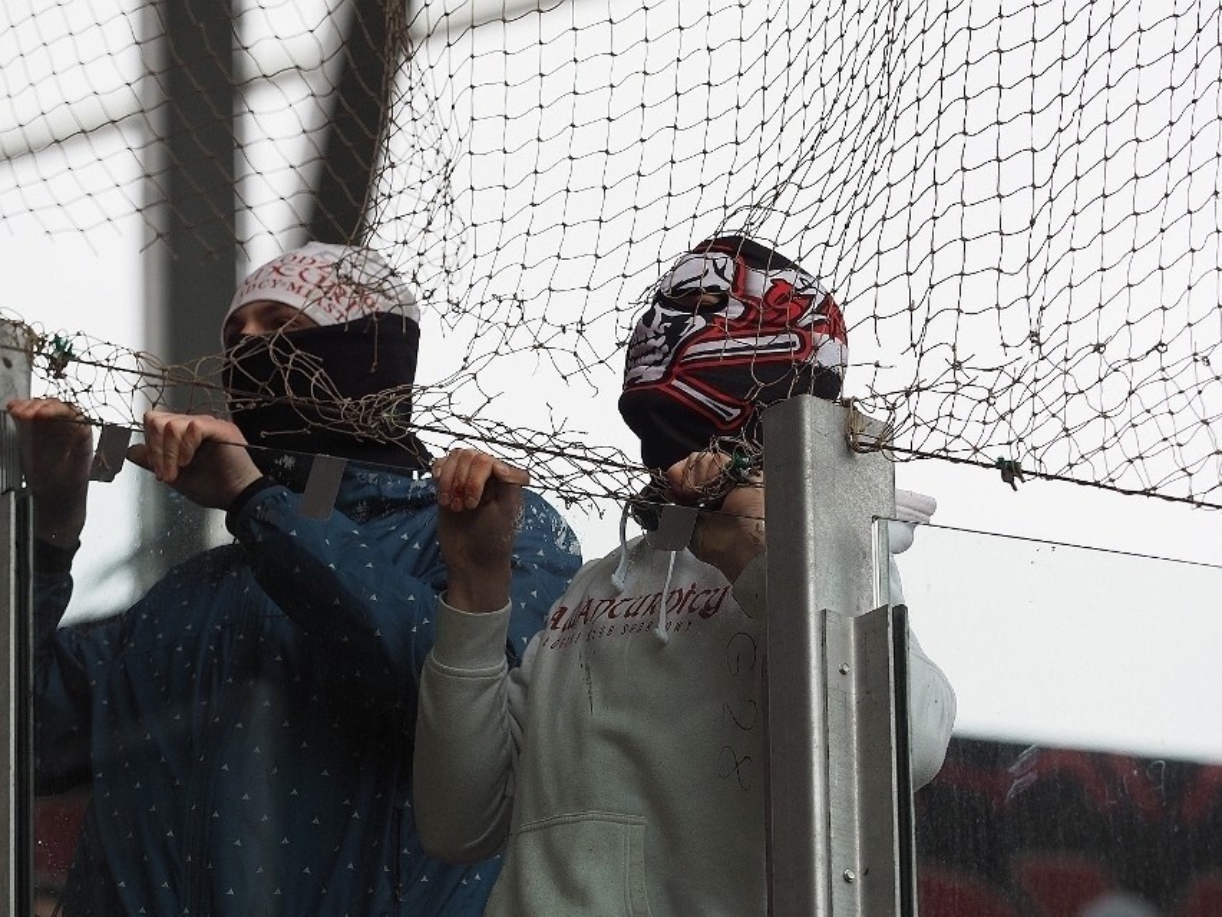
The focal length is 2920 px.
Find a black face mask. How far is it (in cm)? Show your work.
Pixel: (327, 392)
Endpoints: (227, 393), (409, 391)
Size in the image = sqrt((409 - 227)**2 + (393 - 391)**2) = 182 px
Physical size ~ 19.2 cm
Depth = focal length * physical size / size in the image = 2920 * 19.2 / 182 = 308.0 cm
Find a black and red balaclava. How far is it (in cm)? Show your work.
Pixel: (729, 348)
Endpoints: (631, 428), (815, 279)
Size in the image = sqrt((815 - 631)**2 + (428 - 279)**2) = 237 px
Physical size ~ 22.2 cm
Depth = focal length * physical size / size in the image = 2920 * 22.2 / 237 = 273.5 cm
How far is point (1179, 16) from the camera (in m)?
2.926
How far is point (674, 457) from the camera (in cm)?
273.8
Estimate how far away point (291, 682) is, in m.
2.738
